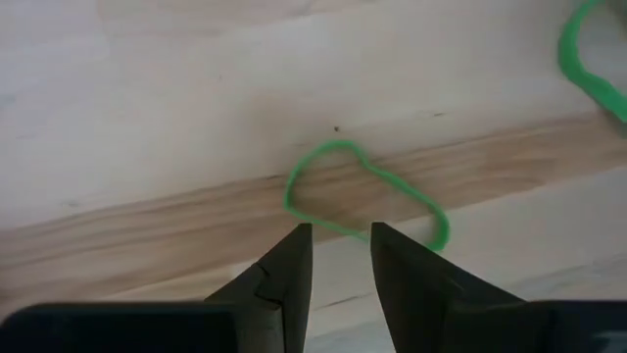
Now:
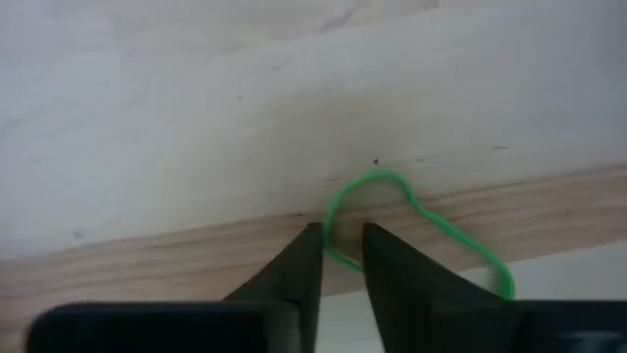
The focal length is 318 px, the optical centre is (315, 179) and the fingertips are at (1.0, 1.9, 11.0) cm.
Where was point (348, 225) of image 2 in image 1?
[310, 185]
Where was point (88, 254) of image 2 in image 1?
[82, 221]
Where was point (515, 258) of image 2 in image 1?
[453, 206]
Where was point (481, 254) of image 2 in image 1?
[425, 205]
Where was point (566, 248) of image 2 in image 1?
[492, 197]
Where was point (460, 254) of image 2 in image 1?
[407, 205]
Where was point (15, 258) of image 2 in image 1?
[12, 228]
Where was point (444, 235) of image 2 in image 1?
[394, 190]
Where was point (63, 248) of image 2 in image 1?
[58, 217]
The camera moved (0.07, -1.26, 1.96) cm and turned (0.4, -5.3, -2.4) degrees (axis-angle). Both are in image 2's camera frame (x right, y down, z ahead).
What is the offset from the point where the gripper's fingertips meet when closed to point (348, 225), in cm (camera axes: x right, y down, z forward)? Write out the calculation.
Match in image 1: (310, 185)
Lens distortion: small
Without the rotation = (310, 185) rotated by (-0.4, 5.3, 2.4) degrees = (339, 188)
Shift in y = 188 - 225 = -37 px
Pixels from centre = 188 - 179 = 9 px
Depth = (focal length * move down - pixels from centre * move ahead) / shift = (318 * (-1.26) - 9 * 1.96) / (-37) = (-400.68 - 17.64) / (-37) = -418.32 / (-37) = 11.3 cm
Right of the camera = (x - centre x) * depth / focal length = (348 - 315) * 11.3 / 318 = 1.2 cm
Down from the camera = (y - centre y) * depth / focal length = (225 - 179) * 11.3 / 318 = 1.6 cm
Offset = (right, down, depth) - fingertips = (1.2, 1.6, 11.3) - (1.0, 1.9, 11.0) = (0.2, -0.3, 0.3) cm
Between the fingers? yes
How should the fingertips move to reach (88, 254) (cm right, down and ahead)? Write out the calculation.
Match in image 1: (82, 221)
Lens distortion: small
Without the rotation = (82, 221) rotated by (-0.4, 5.3, 2.4) degrees = (123, 212)
Shift in y = 212 - 254 = -42 px
Pixels from centre = 212 - 179 = 33 px
Depth = (focal length * move down - pixels from centre * move ahead) / shift = (318 * (-1.26) - 33 * 1.96) / (-42) = (-400.68 - 64.68) / (-42) = -465.36 / (-42) = 11.1 cm
Right of the camera = (x - centre x) * depth / focal length = (88 - 315) * 11.1 / 318 = -7.9 cm
Down from the camera = (y - centre y) * depth / focal length = (254 - 179) * 11.1 / 318 = 2.6 cm
Offset = (right, down, depth) - fingertips = (-7.9, 2.6, 11.1) - (1.0, 1.9, 11.0) = (-8.9, 0.7, 0.1) cm
Between the fingers? no
